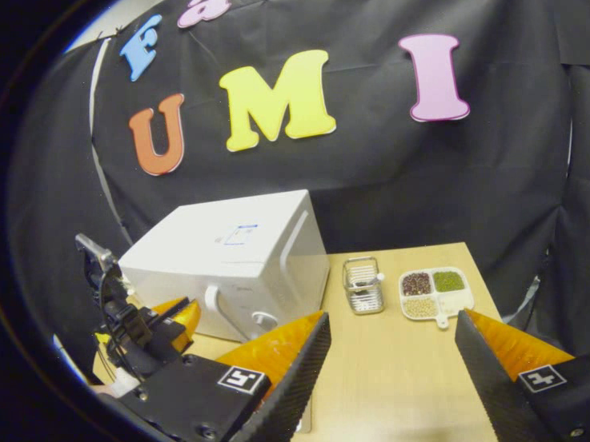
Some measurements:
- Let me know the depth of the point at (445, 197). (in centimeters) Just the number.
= 66
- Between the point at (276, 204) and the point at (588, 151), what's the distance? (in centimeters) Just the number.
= 89
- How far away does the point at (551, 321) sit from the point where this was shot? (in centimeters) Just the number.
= 63
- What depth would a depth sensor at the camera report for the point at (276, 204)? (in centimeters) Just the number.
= 58
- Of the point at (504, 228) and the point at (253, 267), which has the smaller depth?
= point at (253, 267)
